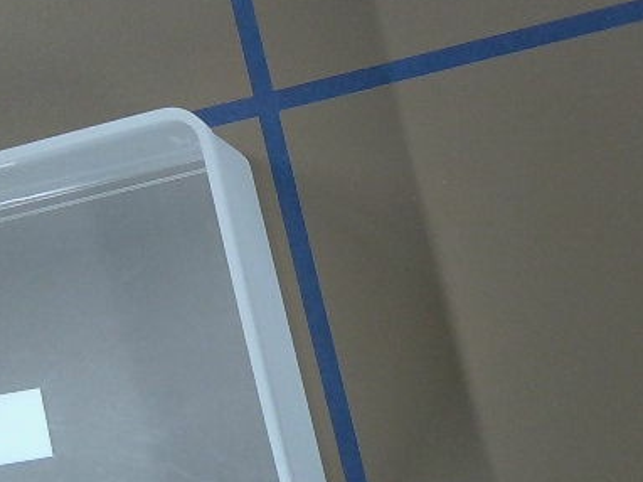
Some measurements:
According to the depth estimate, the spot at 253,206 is 0.365 metres from the camera.
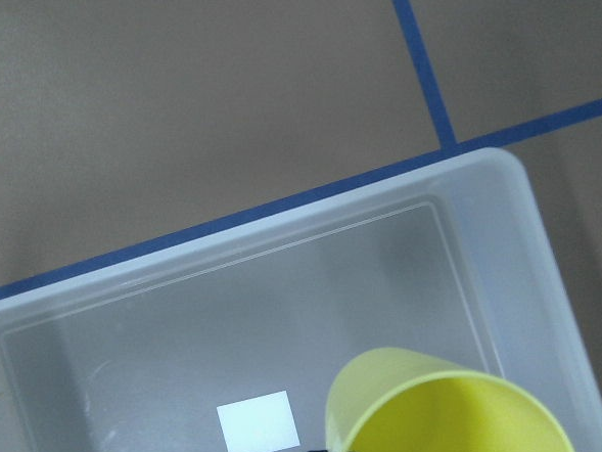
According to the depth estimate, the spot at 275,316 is 0.298 metres from the camera.
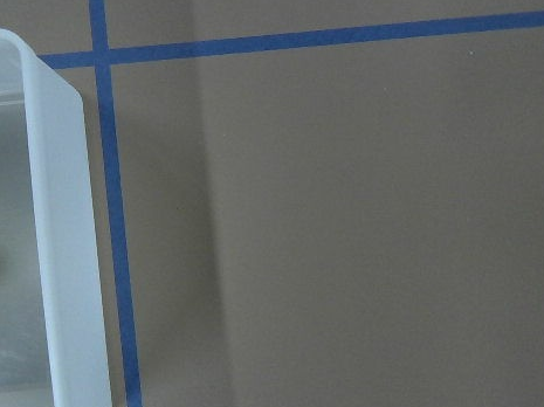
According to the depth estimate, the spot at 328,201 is 0.361 metres from the camera.
